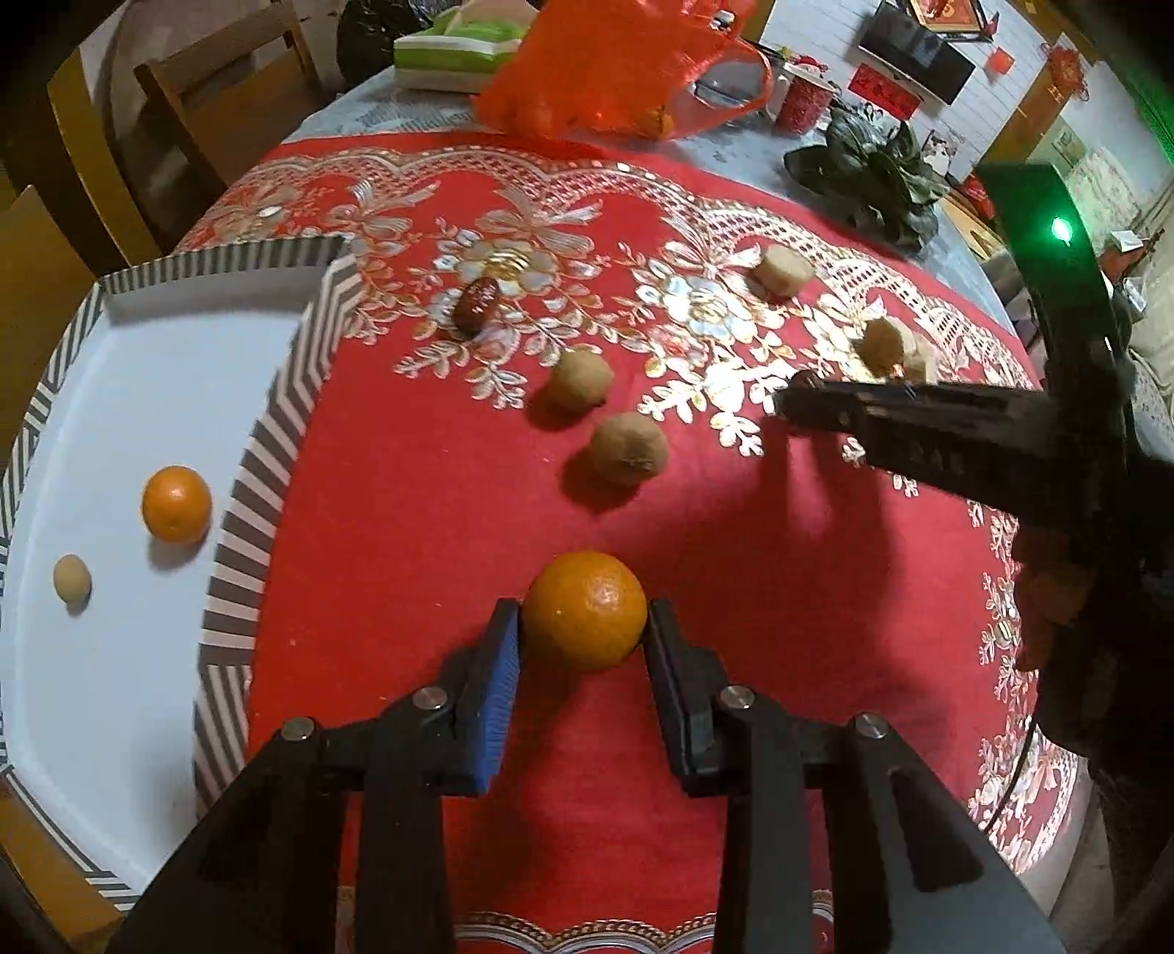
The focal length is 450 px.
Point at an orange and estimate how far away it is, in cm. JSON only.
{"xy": [585, 610], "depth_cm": 10.4}
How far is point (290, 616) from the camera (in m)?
0.14
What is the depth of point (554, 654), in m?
0.10
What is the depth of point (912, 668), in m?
0.17
